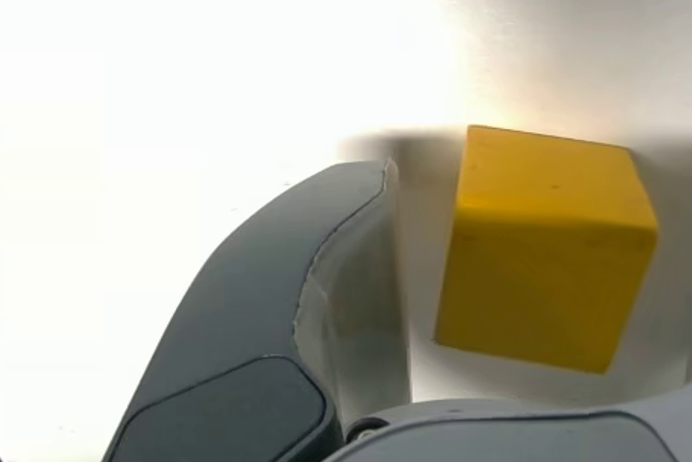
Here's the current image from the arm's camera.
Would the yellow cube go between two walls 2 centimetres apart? no
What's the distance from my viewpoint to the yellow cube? approximately 11.3 centimetres
